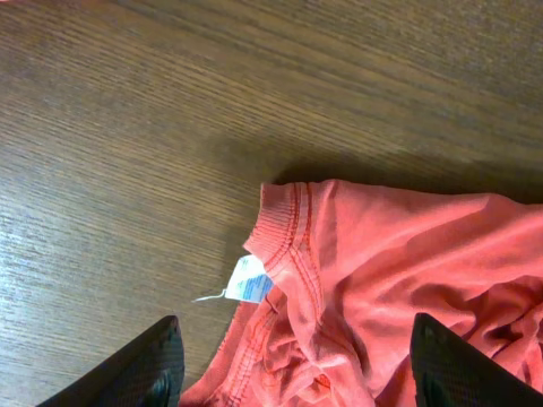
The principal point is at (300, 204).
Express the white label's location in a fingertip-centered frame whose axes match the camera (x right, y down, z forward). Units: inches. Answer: (-1.0, 0.4, 4.1)
